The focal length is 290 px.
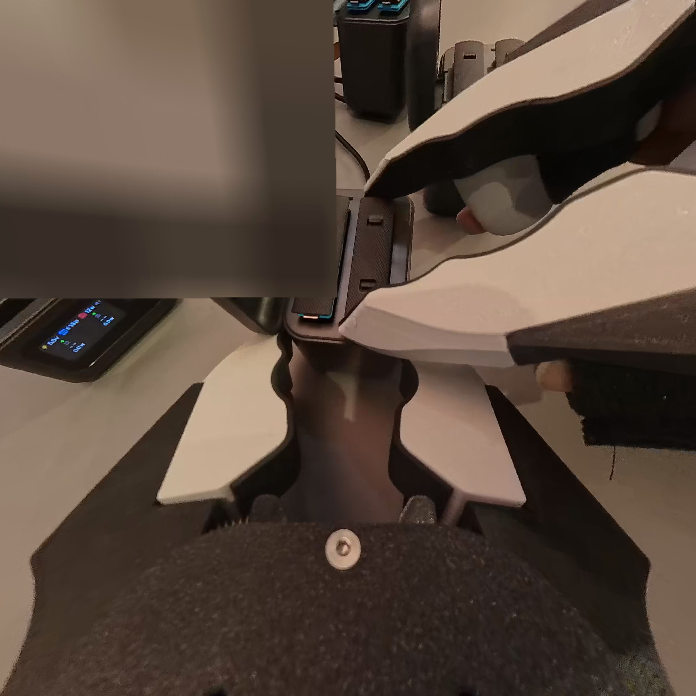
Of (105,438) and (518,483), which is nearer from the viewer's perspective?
(518,483)

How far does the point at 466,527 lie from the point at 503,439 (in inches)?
0.95

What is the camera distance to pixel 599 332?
51 millimetres

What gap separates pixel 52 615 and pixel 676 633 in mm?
190

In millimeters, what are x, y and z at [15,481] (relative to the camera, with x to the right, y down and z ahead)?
(-168, 67, 147)

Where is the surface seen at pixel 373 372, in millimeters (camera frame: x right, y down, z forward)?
(13, 12, 145)

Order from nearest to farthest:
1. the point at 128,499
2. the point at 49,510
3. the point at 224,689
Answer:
1. the point at 224,689
2. the point at 128,499
3. the point at 49,510

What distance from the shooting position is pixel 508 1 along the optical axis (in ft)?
0.85

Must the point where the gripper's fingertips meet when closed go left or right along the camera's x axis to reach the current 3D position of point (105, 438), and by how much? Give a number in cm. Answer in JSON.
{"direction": "left", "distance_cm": 12.5}

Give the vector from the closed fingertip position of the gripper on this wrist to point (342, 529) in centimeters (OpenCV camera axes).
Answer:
(0.0, 4.3, -9.0)

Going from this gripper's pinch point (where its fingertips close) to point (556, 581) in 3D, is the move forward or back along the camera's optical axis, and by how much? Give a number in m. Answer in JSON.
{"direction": "back", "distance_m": 0.094}

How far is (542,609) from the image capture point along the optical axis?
0.04 m

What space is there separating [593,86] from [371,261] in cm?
7.1

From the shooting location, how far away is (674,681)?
104mm

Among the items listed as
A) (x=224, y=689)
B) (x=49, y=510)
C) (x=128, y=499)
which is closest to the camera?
(x=224, y=689)

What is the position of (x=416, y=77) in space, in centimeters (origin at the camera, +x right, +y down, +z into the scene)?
(2.8, -11.1, 12.0)

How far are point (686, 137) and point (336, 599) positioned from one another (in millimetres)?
132

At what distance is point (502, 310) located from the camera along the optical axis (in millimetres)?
62

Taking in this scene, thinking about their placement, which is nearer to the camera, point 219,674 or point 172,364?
point 219,674

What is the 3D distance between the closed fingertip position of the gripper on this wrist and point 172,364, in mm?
102

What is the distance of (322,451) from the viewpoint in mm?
141

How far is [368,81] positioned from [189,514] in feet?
0.84

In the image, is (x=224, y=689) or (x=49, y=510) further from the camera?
(x=49, y=510)

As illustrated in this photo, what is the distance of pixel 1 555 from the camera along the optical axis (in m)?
0.14

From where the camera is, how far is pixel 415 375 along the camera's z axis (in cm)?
9.5

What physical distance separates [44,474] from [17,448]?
0.02 meters

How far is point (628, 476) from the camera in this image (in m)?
0.13
